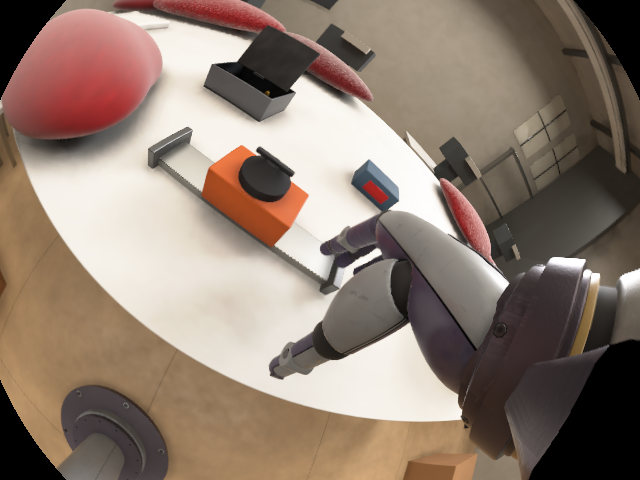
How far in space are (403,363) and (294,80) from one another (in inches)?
21.86

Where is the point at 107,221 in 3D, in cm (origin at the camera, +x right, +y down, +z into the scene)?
(-21.2, -1.8, 13.2)

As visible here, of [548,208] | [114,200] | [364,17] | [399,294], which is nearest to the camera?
[399,294]

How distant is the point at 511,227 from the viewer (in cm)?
303.9

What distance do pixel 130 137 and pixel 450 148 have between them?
92.74 inches

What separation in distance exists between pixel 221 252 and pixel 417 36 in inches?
158.51

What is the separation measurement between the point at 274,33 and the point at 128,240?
46.1 cm

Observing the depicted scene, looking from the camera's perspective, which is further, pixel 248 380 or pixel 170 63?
pixel 170 63

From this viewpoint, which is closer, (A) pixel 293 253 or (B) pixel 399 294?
(B) pixel 399 294

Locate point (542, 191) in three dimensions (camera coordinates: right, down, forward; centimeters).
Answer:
(465.4, -101.4, 253.3)

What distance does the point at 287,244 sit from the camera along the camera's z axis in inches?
9.59

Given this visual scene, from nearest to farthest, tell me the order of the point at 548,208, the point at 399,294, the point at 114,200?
the point at 399,294
the point at 114,200
the point at 548,208

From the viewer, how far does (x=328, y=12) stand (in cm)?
199.2

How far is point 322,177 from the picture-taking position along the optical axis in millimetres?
375

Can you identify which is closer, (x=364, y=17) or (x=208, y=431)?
(x=208, y=431)

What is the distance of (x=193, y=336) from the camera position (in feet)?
0.486

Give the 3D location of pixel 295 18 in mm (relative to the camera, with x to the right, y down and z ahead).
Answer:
(-421, -3807, 2152)

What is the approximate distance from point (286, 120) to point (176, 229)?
0.345 metres

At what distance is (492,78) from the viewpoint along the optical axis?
190.9 centimetres

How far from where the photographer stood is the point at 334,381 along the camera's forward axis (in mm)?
204

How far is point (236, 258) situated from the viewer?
8.27 inches

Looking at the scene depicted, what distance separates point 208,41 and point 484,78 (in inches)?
158.94

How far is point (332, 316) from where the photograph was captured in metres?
0.093
